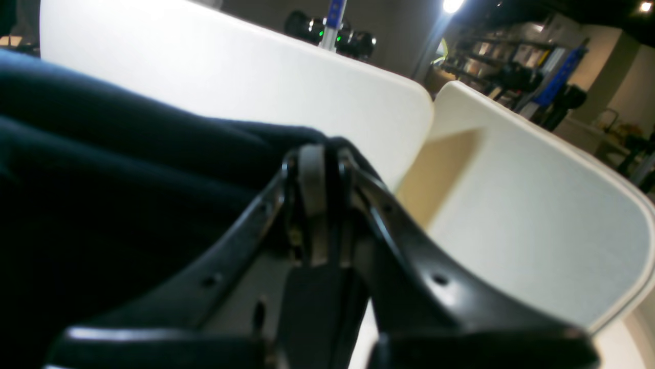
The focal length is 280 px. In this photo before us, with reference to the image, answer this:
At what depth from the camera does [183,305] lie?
5.2 cm

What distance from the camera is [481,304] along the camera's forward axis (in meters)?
0.05
